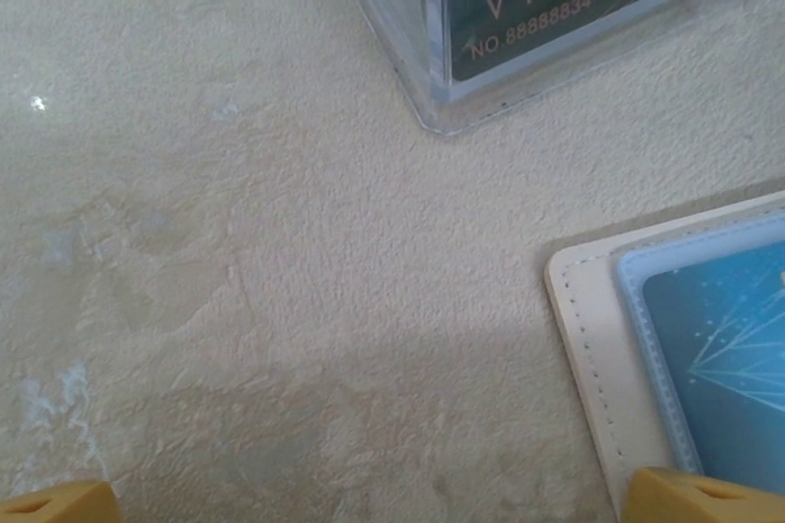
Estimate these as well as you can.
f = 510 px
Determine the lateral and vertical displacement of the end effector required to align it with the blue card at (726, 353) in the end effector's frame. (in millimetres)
Right 67 mm, up 23 mm.
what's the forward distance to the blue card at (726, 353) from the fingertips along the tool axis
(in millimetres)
13 mm.
